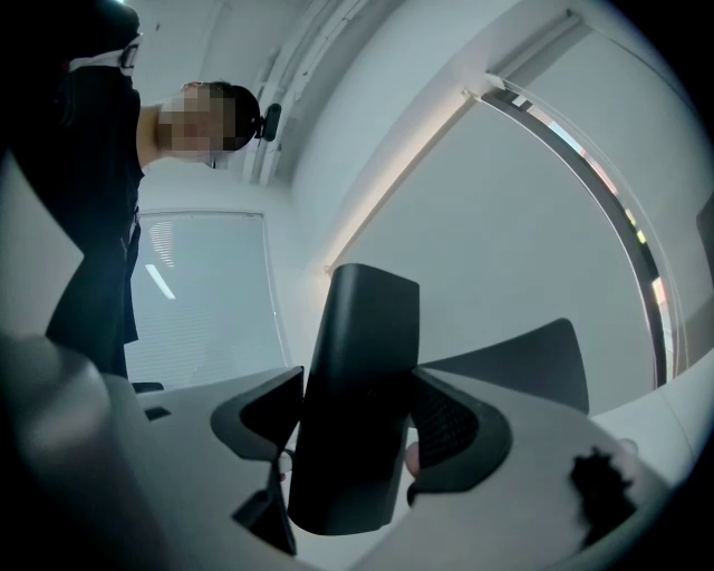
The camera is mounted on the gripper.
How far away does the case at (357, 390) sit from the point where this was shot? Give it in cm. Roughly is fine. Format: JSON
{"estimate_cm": 9}
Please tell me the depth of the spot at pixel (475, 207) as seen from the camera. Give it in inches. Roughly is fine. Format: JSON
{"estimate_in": 18}
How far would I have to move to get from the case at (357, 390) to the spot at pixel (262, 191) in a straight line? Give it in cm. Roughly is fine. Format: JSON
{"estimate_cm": 183}
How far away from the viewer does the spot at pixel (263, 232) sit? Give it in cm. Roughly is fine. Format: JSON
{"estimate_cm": 118}
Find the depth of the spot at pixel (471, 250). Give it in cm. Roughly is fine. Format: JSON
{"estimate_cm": 49}
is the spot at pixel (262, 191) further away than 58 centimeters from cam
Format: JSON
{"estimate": true}
